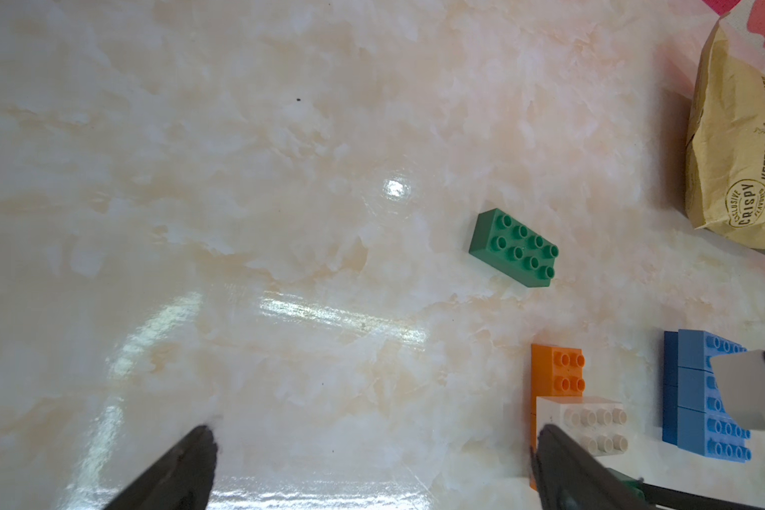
### Figure out whether the white lego brick near (x=590, y=417) lies left or right of the hand. Tell me briefly.
Right, no doubt.

### Estimate how far the green brick near (x=510, y=246) sits to the left or right of the gripper tips. Tell me briefly.
Something like 3.7 inches to the right.

### How far forward along the tool axis does the green brick near (x=510, y=246) sit relative to the gripper's fingertips? Tell me briefly.
About 6.1 inches, forward only.

